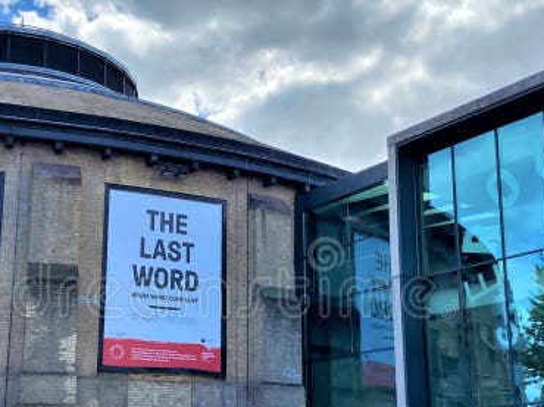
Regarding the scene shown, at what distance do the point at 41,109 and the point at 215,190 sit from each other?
4.98 m

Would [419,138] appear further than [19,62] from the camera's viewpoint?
No

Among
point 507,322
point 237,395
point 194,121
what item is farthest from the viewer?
point 194,121

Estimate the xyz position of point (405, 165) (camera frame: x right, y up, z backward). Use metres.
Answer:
(3.28, 0.92, -20.22)

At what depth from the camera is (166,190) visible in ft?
68.5

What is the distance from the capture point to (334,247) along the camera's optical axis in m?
22.3

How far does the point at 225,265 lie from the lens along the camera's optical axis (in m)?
21.1

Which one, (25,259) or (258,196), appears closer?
(25,259)

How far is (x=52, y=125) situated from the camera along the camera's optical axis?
19675mm

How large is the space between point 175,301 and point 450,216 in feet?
23.0

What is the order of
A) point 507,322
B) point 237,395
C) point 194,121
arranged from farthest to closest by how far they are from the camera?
point 194,121 → point 237,395 → point 507,322

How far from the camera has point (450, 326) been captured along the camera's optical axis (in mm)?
18144

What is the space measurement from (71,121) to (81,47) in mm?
12903

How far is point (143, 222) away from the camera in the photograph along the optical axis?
66.4 ft

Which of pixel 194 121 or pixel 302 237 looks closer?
pixel 302 237

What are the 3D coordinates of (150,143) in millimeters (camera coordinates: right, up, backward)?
(-3119, 1532, -20693)

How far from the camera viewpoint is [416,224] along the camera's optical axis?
1977 centimetres

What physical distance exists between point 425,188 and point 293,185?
180 inches

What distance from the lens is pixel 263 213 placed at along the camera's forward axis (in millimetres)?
21985

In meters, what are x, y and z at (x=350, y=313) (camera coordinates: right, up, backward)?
(2.09, -2.95, -21.35)

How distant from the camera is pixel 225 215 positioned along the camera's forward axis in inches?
848

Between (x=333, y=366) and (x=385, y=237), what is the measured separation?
373 centimetres

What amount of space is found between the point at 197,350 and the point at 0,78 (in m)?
12.2
